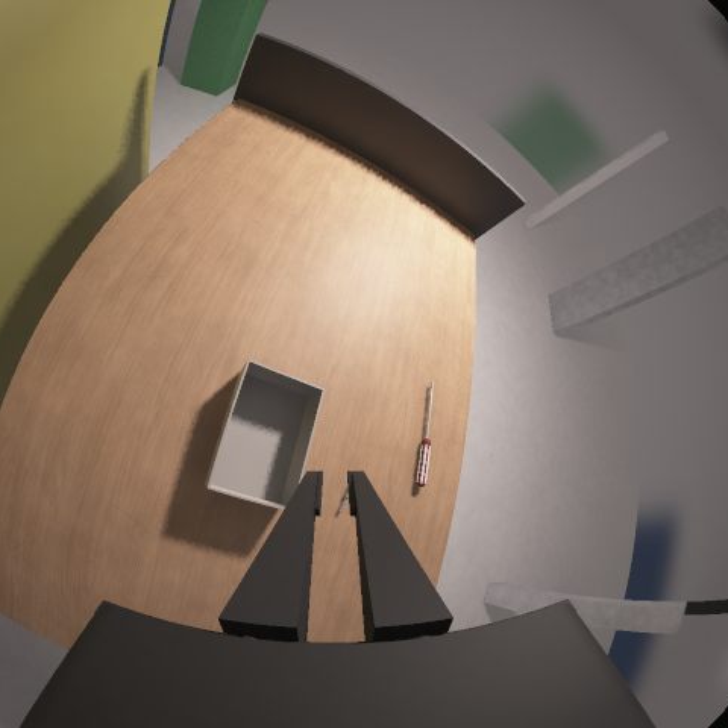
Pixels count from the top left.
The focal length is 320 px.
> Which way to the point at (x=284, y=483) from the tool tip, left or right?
The point at (x=284, y=483)? left.
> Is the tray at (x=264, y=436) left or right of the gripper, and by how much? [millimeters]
75 mm to the left to line up with the tray at (x=264, y=436).
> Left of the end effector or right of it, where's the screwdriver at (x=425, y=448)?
Easy: right.
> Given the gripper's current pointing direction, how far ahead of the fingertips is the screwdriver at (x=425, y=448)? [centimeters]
24.9 cm from the fingertips.
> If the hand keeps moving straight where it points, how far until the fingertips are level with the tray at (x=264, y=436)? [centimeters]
Approx. 18.0 cm.
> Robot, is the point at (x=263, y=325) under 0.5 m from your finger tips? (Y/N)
Y
